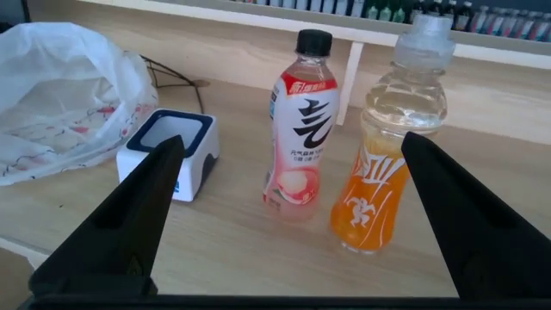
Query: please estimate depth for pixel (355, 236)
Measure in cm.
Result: 28.9
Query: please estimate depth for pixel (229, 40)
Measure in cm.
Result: 63.6
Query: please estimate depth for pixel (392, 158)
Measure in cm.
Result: 23.2
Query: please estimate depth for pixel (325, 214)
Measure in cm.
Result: 35.6
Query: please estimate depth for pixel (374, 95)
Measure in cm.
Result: 23.2
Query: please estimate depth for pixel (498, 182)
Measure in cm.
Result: 44.1
